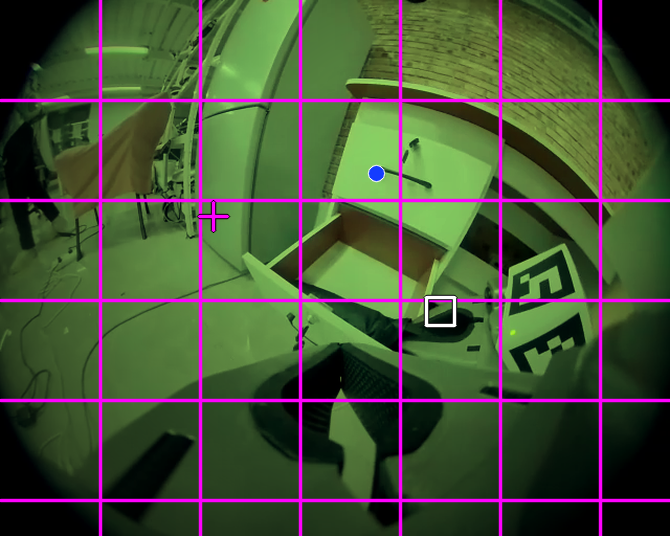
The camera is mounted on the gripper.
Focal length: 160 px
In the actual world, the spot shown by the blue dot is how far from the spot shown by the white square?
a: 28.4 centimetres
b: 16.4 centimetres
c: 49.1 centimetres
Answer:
a: 28.4 centimetres
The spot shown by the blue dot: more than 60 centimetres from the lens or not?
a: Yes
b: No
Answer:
b: No
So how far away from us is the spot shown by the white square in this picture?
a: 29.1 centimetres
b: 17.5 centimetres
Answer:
b: 17.5 centimetres
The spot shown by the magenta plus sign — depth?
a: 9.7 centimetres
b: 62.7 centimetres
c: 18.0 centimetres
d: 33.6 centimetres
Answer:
b: 62.7 centimetres
